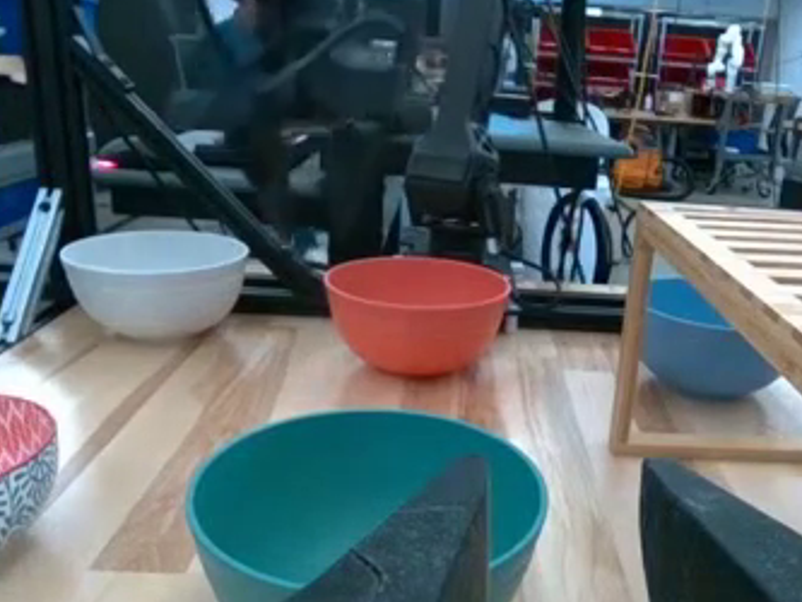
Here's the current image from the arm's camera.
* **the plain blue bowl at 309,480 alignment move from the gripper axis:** 102 millimetres left, 132 millimetres down
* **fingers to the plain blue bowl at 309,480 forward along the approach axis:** 236 millimetres
